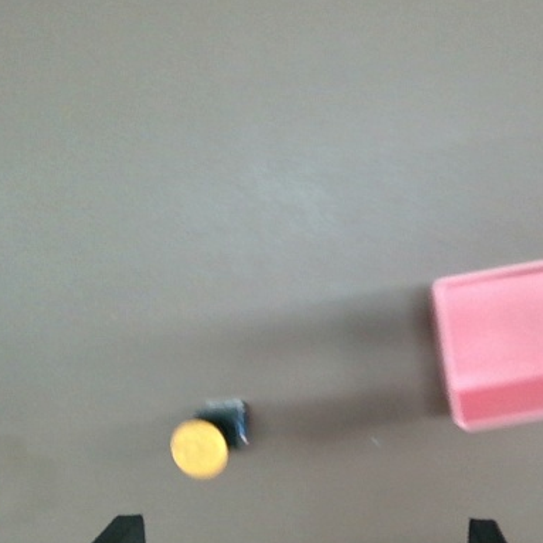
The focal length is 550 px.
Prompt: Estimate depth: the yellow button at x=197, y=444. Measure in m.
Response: 0.375 m.

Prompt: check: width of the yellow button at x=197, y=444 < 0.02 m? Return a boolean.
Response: False

